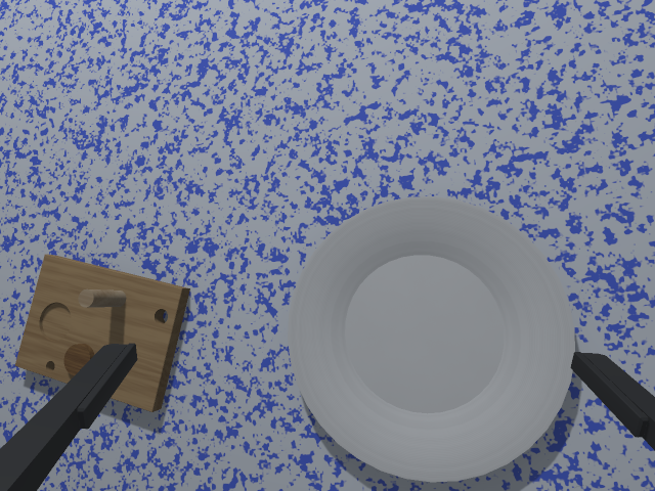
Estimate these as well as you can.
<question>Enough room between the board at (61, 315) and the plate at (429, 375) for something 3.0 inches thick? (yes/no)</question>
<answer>yes</answer>
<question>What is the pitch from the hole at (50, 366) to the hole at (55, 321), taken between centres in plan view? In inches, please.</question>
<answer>1.8 inches</answer>
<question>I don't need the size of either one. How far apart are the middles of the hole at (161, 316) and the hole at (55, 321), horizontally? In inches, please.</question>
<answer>4.8 inches</answer>
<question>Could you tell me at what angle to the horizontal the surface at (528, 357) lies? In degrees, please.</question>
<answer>15 deg</answer>
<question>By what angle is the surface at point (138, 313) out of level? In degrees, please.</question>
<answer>0 deg</answer>
